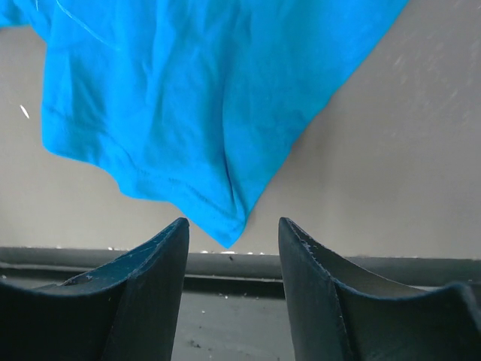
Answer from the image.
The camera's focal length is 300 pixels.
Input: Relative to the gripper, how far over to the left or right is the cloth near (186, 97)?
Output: left by 24 mm
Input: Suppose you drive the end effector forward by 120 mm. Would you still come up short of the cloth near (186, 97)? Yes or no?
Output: no
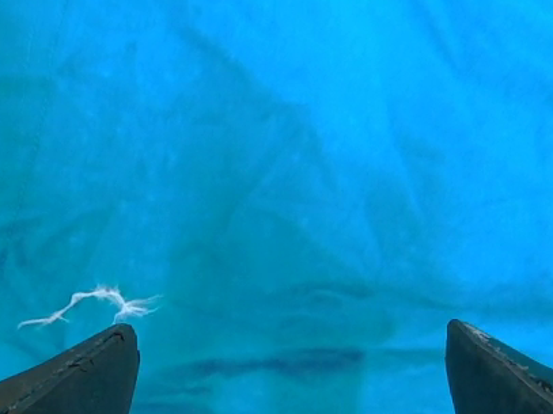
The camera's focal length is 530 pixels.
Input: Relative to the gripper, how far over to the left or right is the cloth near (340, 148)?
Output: right by 17 mm
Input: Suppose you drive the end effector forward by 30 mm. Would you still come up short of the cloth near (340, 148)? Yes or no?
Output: yes
